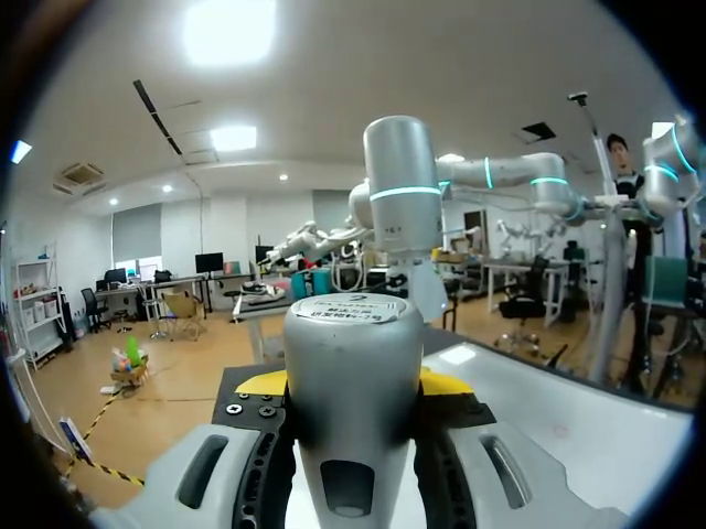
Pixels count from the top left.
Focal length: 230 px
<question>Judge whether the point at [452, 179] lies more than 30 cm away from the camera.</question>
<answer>yep</answer>
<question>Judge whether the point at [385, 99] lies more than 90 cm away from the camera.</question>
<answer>yep</answer>
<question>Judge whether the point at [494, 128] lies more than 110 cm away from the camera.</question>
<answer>yep</answer>
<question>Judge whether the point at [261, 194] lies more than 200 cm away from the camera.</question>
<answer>yep</answer>
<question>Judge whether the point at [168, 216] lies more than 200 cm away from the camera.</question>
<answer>yep</answer>
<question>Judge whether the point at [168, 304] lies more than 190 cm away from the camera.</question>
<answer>yep</answer>
